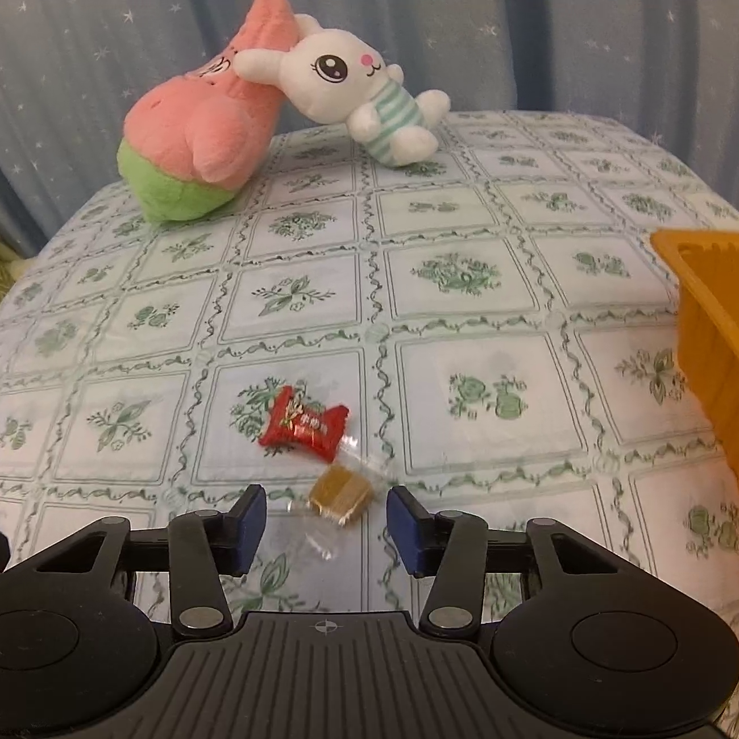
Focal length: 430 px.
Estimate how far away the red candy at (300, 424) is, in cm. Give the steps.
Real size ≈ 3.5 cm
Endpoints: (271, 413), (340, 439)
Size in pixels = √((340 - 271)² + (439 - 413)²) = 74 px
Depth = focal length · real size / size in pixels = 430 · 3.5 / 74 = 20.3 cm
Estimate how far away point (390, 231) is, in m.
0.285
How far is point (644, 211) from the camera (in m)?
0.257
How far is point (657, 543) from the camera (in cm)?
12.8
